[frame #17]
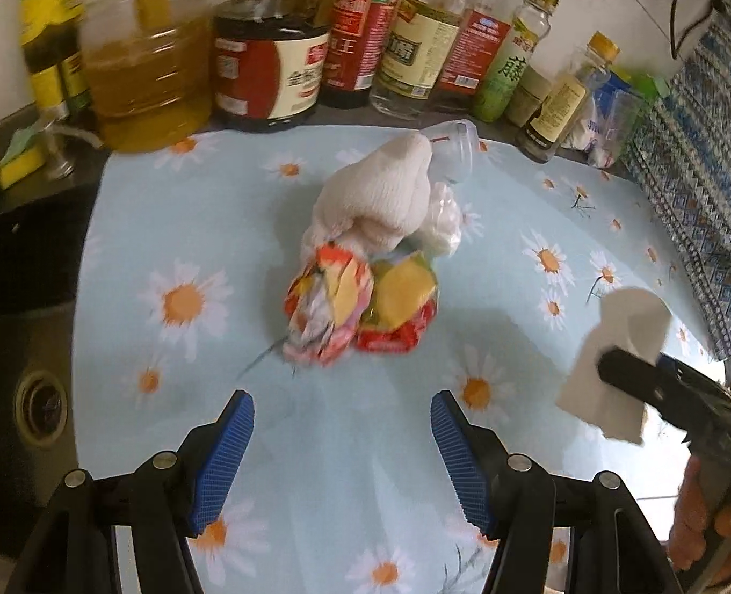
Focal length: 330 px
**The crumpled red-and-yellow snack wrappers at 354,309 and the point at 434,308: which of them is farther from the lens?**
the point at 434,308

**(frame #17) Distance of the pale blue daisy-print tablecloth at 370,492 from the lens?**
about 16.3 cm

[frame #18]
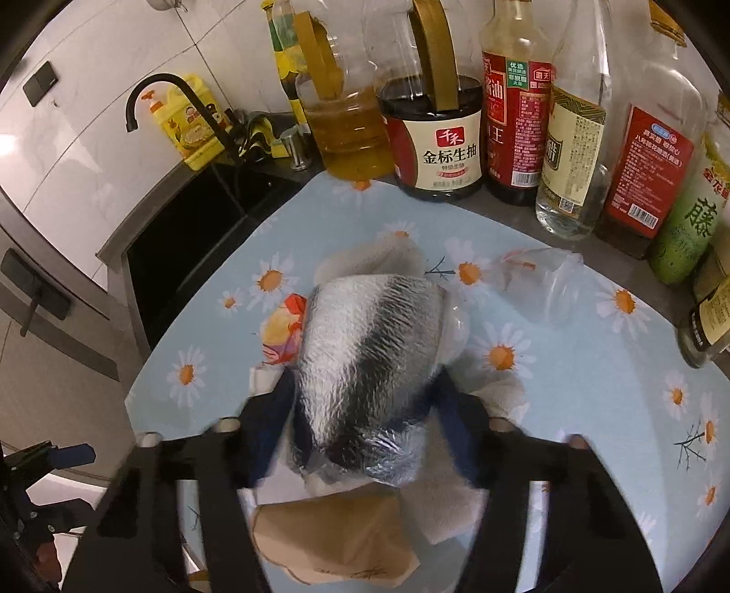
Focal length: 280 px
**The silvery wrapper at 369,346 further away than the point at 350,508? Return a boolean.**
false

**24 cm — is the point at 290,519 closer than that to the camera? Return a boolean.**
true

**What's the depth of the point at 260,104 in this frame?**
about 47.3 cm

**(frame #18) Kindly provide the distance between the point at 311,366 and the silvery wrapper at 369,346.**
about 2.4 cm

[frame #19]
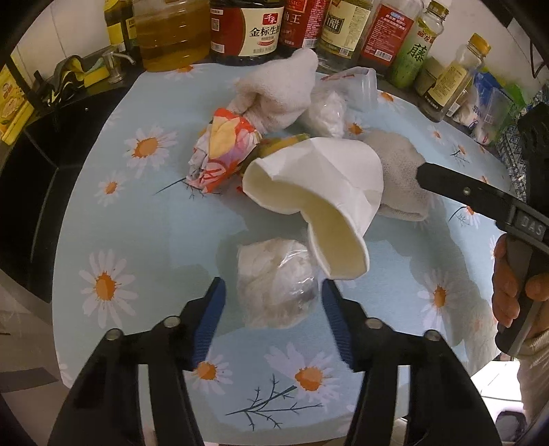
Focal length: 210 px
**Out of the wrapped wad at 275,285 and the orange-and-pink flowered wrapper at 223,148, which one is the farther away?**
the orange-and-pink flowered wrapper

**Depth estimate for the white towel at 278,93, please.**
about 12.4 cm

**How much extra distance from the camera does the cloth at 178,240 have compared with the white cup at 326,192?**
about 5.4 cm

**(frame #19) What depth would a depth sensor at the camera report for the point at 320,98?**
about 15.3 cm

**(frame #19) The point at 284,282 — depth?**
about 10.5 cm

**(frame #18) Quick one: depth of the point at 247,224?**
about 66.5 cm

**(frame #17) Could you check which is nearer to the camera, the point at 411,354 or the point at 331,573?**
the point at 331,573

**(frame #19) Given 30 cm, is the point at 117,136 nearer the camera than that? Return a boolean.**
true

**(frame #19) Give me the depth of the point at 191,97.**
about 19.7 cm

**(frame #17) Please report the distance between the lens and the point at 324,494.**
about 15.6 cm

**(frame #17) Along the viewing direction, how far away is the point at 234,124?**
about 25.1 cm

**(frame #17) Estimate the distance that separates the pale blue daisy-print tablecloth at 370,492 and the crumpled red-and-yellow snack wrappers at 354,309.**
about 10.3 cm

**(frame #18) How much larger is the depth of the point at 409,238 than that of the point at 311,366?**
about 14.9 cm

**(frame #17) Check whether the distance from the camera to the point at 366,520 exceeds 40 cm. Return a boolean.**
false

